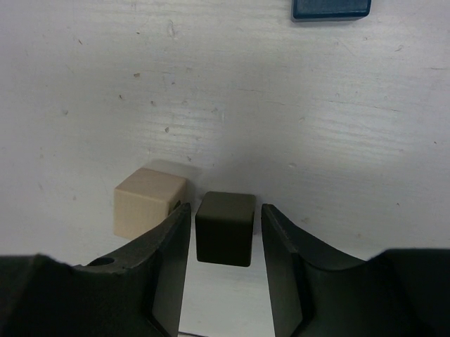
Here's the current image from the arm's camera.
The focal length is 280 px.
If the picture were rotated 90 degrees to the left, would the small dark grey wooden cube located at (225, 229) sit above or below the pale tan wooden cube located at (147, 200)?
Answer:
above
Which direction word would guide someone correctly about where the pale tan wooden cube located at (147, 200) is relative to the small dark grey wooden cube located at (225, 229), left or right?
Answer:
left
